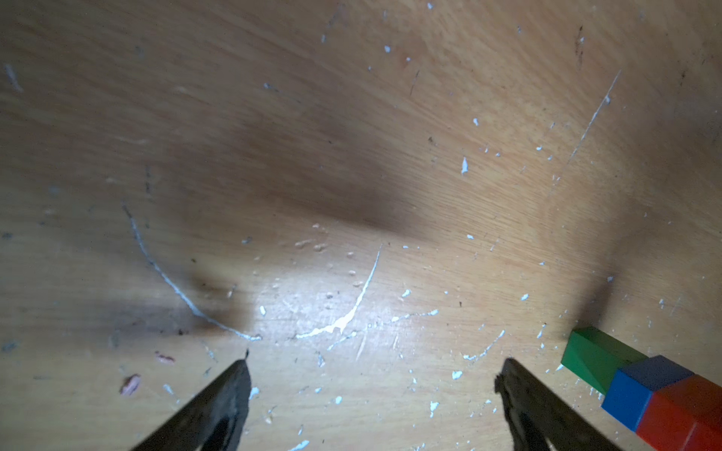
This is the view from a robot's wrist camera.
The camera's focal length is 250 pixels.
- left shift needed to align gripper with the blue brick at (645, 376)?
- No
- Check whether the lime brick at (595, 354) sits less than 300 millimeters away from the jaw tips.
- Yes
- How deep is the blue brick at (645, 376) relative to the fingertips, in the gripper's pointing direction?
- 48 millimeters
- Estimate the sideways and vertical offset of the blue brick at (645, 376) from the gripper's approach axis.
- Right by 188 millimeters, then down by 74 millimeters
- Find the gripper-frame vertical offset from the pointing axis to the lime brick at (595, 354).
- Down by 84 millimeters
